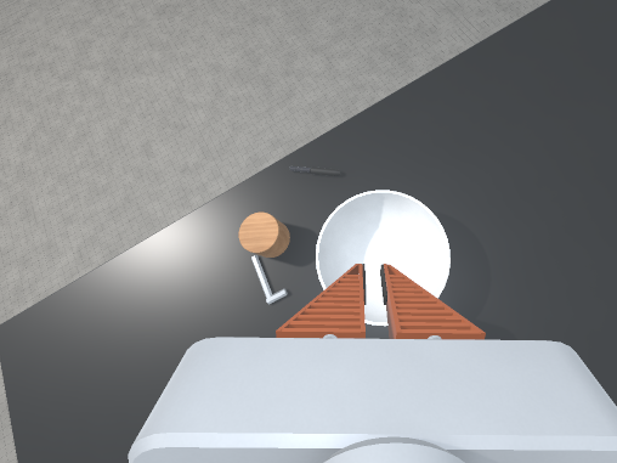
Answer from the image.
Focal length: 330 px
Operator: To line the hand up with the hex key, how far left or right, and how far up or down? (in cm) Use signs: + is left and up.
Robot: (11.9, -15.7)
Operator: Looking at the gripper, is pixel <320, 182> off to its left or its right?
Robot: left
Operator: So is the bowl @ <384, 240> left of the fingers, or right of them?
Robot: right
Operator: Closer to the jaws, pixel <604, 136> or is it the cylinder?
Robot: cylinder
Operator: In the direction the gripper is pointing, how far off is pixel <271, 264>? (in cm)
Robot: 21.2
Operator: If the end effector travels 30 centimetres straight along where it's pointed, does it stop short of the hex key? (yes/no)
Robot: No
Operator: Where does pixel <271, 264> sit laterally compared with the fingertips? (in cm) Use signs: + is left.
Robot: 11.5
